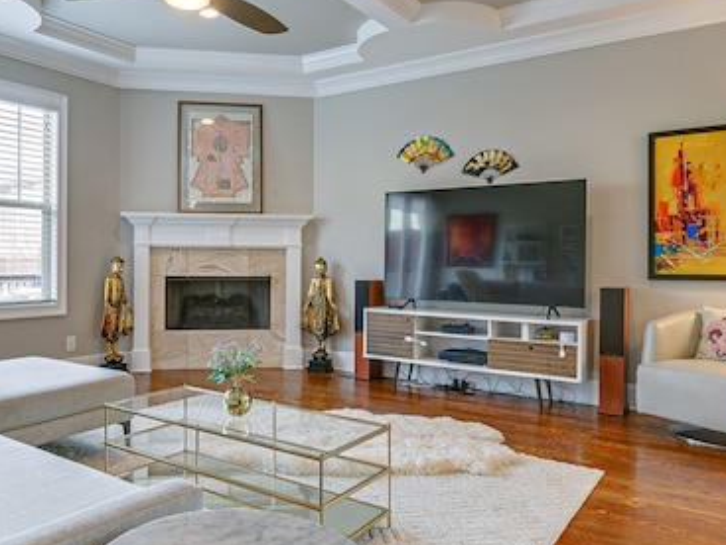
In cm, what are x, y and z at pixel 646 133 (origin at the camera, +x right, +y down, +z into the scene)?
(197, -98, 447)

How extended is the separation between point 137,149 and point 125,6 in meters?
1.54

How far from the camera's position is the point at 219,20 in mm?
4574

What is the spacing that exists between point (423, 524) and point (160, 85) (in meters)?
4.63

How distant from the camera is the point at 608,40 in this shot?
456 centimetres

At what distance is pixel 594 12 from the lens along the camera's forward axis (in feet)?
14.1

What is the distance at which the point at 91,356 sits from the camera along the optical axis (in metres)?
5.29

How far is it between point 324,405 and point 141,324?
214 cm

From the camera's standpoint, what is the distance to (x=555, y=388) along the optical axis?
4.80 metres

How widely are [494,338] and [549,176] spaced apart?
132 centimetres

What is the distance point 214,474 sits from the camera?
2380 millimetres

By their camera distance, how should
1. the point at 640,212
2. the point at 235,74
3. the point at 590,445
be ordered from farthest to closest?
the point at 235,74
the point at 640,212
the point at 590,445

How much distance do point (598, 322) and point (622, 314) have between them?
1.12 feet

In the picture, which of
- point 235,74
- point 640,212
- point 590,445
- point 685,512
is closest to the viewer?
point 685,512

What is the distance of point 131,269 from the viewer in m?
5.51

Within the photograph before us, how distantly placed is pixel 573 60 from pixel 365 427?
3461 millimetres

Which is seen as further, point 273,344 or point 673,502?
point 273,344

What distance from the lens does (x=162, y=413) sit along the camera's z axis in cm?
264

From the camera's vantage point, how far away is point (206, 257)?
5.69 meters

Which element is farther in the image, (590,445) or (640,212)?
(640,212)

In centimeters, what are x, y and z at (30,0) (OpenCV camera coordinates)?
(-227, -185, 393)

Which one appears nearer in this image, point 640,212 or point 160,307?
point 640,212

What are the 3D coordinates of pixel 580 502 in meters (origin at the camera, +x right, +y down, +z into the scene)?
(0.94, 1.01, 2.77)
